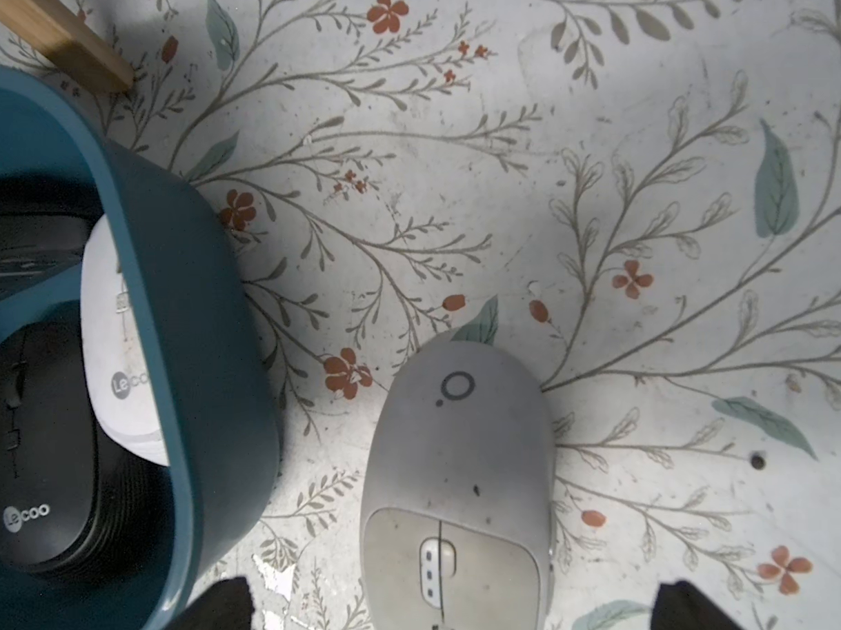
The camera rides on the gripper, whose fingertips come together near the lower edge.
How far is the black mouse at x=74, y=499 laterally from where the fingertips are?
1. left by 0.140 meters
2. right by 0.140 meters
1. left by 0.140 meters

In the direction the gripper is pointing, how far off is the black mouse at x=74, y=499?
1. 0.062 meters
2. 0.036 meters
1. 0.062 meters

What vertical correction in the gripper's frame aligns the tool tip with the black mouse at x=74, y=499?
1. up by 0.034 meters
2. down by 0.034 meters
2. down by 0.034 meters

